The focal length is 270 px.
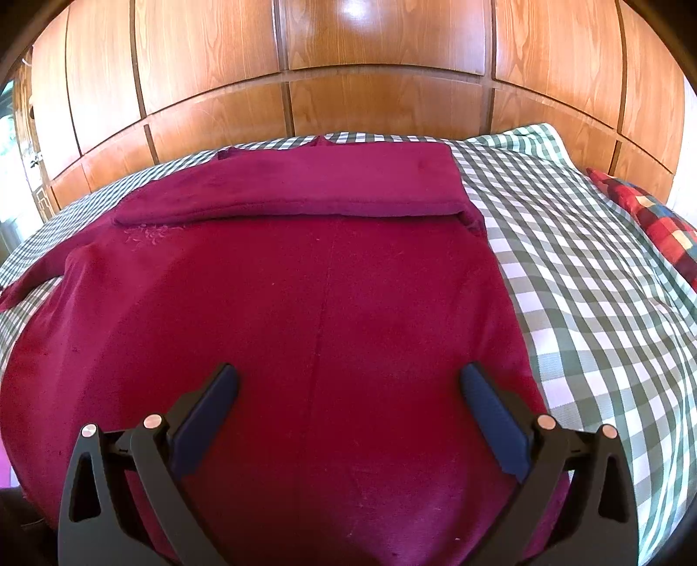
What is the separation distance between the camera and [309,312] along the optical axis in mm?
127

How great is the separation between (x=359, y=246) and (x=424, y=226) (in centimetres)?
4.9

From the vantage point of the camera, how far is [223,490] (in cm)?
7.1

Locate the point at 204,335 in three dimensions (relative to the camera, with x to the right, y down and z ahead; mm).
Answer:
(-70, 19, 119)

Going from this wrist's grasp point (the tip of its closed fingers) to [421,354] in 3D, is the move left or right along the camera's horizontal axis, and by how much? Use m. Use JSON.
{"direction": "right", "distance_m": 0.030}

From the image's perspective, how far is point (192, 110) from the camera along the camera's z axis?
1.403 feet

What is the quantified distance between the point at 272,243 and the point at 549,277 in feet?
0.635

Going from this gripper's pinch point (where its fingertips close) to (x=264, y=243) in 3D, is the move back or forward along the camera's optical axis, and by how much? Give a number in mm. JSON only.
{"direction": "forward", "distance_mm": 37}

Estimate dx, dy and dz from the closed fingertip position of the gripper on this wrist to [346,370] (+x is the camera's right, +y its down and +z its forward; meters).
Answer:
(-0.002, -0.007, -0.024)

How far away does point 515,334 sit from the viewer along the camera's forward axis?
0.111 m

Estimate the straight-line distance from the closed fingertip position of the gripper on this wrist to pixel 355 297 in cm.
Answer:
3.6

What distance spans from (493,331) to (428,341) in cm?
3.4

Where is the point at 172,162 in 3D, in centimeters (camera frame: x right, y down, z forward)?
(-36.3, -27.6, 42.5)

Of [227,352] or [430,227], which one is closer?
[227,352]

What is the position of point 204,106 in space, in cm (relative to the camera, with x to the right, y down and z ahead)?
(-31.6, -41.7, 42.3)

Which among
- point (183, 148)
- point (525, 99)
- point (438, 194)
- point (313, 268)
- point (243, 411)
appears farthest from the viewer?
point (183, 148)

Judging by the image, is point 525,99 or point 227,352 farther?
point 525,99

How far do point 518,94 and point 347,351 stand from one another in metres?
0.584

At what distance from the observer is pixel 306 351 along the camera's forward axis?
11.2 cm

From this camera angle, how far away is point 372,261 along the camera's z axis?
0.495ft

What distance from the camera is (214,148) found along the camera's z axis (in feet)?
1.633

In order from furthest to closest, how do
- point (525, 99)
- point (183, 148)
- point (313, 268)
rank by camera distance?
point (183, 148), point (525, 99), point (313, 268)

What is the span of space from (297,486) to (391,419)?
4.2 centimetres

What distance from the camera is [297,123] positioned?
0.460m

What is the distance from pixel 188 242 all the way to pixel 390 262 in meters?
0.146

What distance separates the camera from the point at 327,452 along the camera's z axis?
0.083 m

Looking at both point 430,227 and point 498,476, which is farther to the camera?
point 430,227
